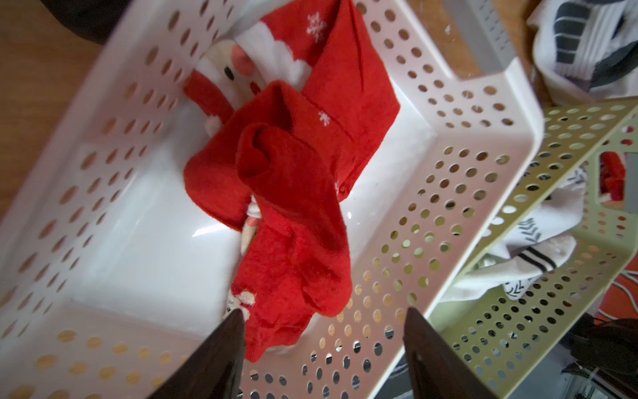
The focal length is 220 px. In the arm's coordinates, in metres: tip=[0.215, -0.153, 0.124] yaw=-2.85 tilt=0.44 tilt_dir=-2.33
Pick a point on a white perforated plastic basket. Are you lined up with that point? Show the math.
White perforated plastic basket: pixel (459, 165)
Where the gripper would land: (287, 248)
Gap right in the picture ≈ 0.149 m
Gap up in the picture ≈ 0.045 m
Picture right, in the arm's axes = (cos(yaw), sin(yaw)) = (cos(-2.85), sin(-2.85)) = (-0.958, -0.287)
Picture up, in the arm's axes = (-sin(yaw), cos(yaw)) = (0.287, -0.958)
Move = gap right × picture right + gap up × picture up = 0.149 × (-0.958, -0.287) + 0.045 × (0.287, -0.958) = (-0.130, -0.086) m
Target = tip + move = (0.215, -0.153) + (-0.130, -0.086) = (0.085, -0.239) m
Distance to move = √((-0.130)² + (-0.086)²) = 0.156 m
Lined up (within 0.02 m)? 0.156 ≥ 0.02, so no
